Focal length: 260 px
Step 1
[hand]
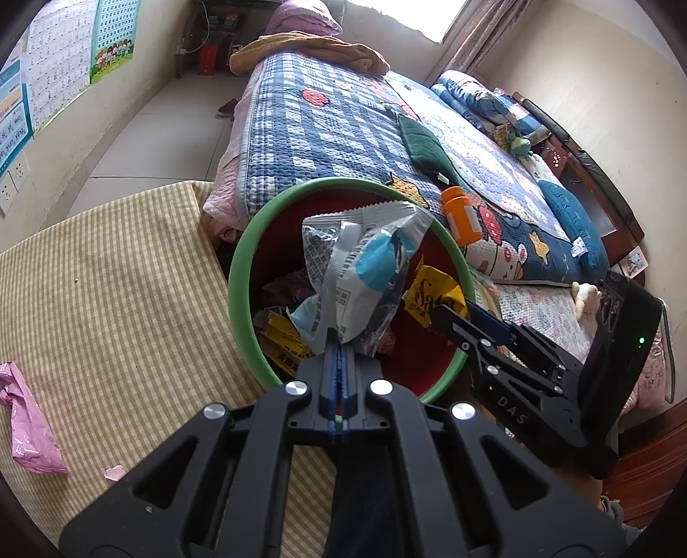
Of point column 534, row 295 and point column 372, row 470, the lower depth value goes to point column 372, row 470.
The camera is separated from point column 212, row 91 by 1357 millimetres.
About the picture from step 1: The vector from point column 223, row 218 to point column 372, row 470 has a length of 324 millimetres.
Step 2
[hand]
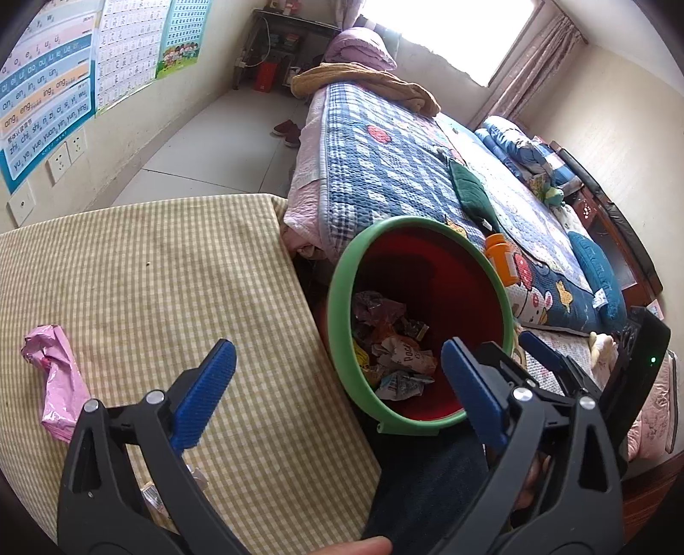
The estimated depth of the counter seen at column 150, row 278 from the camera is 256 millimetres.
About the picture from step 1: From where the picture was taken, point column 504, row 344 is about 174 millimetres away.
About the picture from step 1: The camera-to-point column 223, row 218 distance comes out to 297 millimetres.
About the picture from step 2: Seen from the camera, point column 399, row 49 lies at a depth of 1748 millimetres.
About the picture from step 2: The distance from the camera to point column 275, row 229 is 372 millimetres.
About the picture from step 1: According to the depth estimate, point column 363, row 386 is 85 millimetres from the camera.
